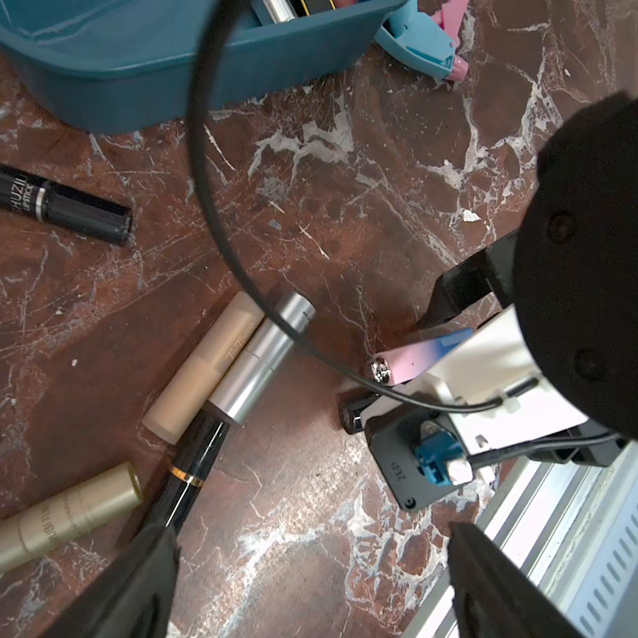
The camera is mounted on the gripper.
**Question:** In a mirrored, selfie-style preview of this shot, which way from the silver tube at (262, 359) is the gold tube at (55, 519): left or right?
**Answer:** right

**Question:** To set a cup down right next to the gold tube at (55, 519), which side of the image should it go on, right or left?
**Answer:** left

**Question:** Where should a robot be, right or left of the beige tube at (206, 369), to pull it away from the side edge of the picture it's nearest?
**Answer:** right

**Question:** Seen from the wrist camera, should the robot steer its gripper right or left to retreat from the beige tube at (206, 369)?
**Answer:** right

